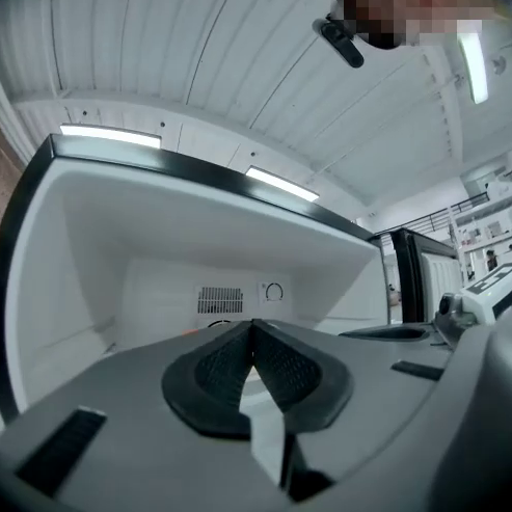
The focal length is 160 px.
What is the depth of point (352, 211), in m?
3.028
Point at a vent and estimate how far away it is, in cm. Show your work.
Position in the image: (220, 299)
Edges: (220, 287), (220, 314)
Apparent size = 314 − 287 = 27 px
Physical size ≈ 5.1 cm
Distance from the camera = focal length × physical size ÷ apparent size = 160 × 5.1 ÷ 27 = 30.2 cm
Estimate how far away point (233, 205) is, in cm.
10.0
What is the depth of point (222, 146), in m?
1.799
